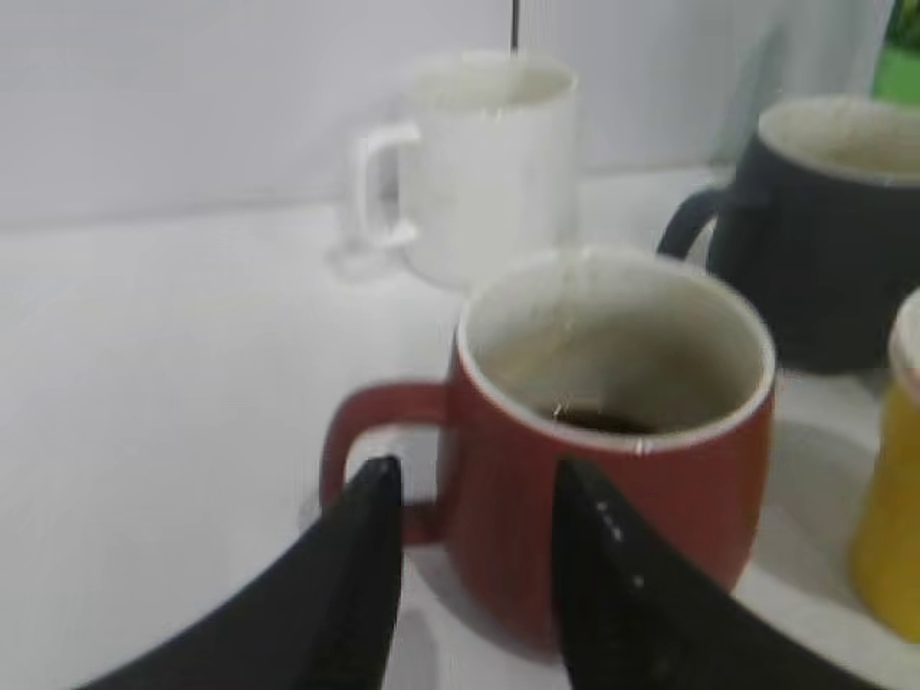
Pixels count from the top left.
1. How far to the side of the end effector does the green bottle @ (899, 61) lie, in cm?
Maybe 19.6 cm right.
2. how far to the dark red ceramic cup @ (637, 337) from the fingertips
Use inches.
About 4.3 in straight-line.
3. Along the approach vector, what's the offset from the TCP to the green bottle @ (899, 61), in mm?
248 mm ahead.
